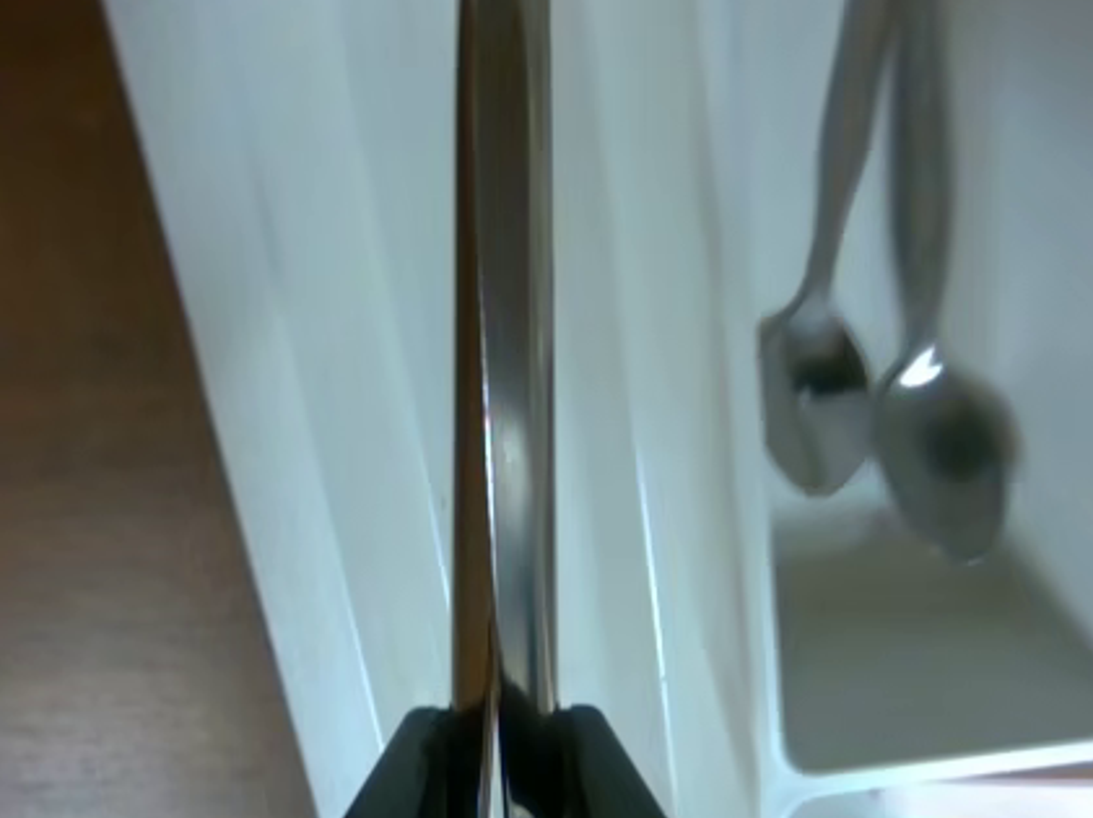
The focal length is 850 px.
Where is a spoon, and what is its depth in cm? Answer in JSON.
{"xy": [813, 375], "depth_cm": 18.5}
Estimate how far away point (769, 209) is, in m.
0.182
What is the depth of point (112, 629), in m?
0.217
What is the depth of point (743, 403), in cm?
18.7
